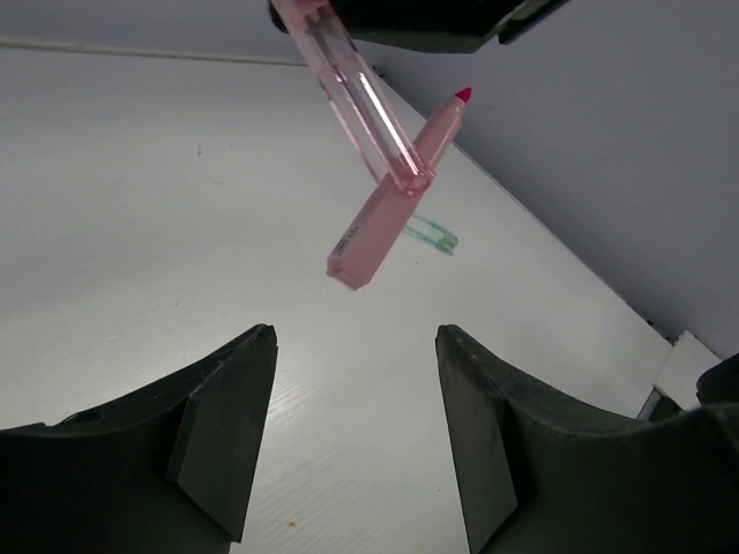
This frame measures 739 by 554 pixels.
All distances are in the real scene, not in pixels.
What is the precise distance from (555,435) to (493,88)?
2.681ft

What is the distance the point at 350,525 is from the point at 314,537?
1.02 inches

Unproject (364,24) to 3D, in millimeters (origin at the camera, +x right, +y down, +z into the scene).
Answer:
(-3, -88, 152)

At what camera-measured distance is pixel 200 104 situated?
54.0 cm

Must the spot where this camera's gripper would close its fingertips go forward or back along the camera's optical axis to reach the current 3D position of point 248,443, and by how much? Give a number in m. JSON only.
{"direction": "back", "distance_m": 0.031}

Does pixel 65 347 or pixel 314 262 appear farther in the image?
pixel 314 262

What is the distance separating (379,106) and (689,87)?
65.0 cm

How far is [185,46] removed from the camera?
2.069ft

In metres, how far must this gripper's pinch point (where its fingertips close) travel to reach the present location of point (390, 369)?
0.25

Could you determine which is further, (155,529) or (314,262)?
(314,262)

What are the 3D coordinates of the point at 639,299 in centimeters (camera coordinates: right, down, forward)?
(41.8, 2.5, 70.3)

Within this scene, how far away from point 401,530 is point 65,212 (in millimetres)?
356

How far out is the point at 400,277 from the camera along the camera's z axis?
0.48 metres

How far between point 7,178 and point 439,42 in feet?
1.23

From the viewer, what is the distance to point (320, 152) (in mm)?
581

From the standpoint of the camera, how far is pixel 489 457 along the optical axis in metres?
0.08

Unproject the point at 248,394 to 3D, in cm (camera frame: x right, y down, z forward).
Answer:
(-3.2, 2.9, 11.8)

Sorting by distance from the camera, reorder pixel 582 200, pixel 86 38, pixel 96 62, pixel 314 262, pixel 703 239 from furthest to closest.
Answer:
pixel 582 200 → pixel 703 239 → pixel 86 38 → pixel 96 62 → pixel 314 262

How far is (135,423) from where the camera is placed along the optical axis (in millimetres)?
69

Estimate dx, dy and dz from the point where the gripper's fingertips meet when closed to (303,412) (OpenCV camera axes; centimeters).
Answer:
(-4.6, 8.0, 18.6)

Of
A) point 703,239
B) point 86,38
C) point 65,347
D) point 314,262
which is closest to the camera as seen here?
point 65,347

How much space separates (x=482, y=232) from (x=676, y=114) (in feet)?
1.01

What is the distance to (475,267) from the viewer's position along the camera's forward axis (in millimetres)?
557

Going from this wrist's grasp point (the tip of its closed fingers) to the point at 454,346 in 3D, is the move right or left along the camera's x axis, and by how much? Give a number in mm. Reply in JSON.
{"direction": "right", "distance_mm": 27}

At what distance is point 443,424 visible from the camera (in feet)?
1.25

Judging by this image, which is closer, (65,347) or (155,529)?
(155,529)

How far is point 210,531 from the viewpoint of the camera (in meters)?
0.09
